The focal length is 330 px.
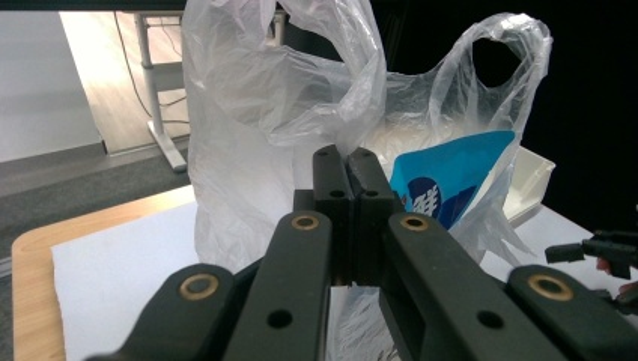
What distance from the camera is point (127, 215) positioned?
0.470m

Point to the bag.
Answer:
(249, 113)

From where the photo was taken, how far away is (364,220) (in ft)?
0.286

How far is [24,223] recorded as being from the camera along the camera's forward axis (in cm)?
120.8

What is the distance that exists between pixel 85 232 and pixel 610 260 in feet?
2.181

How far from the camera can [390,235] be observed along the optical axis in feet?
0.247

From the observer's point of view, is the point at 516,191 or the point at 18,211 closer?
the point at 516,191

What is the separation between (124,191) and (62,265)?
117.0 centimetres

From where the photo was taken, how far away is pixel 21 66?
1.242 metres

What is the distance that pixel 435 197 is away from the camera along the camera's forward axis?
228 mm

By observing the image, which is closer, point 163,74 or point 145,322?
point 145,322

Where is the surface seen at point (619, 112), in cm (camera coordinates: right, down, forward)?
(72.3, -16.2, 77.4)

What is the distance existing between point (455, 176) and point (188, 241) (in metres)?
0.348

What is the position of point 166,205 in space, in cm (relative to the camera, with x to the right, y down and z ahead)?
(-23.0, 3.9, 49.5)

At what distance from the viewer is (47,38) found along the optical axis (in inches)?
48.89

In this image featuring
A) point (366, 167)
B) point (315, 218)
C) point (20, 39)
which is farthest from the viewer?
point (20, 39)

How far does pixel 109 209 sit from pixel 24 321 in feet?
0.565

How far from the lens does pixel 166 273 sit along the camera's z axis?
390 mm

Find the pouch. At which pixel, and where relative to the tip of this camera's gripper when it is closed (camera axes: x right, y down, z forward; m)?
(452, 173), offset (0.083, -0.011, 0.114)
